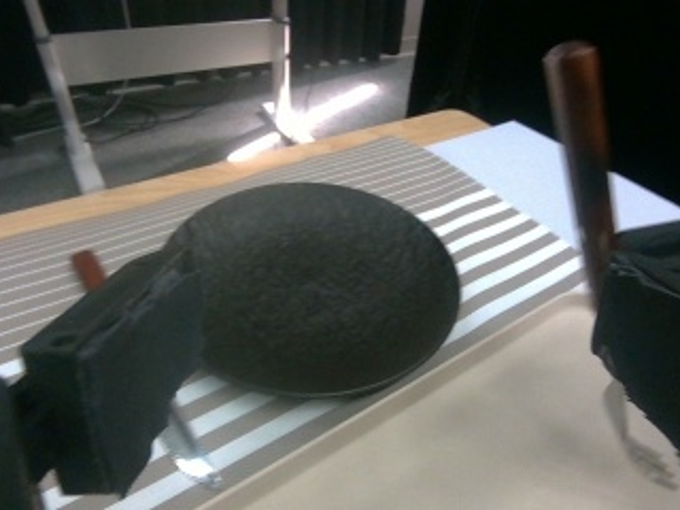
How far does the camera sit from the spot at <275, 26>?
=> I'd say 64.7 inches.
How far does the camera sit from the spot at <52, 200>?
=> I'd say 56.5 inches.
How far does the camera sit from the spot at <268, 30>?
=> I'd say 65.7 inches.
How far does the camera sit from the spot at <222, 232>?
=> I'd say 13.9 inches.
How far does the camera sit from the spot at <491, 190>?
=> I'd say 18.2 inches.
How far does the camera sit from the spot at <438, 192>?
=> I'd say 17.8 inches.
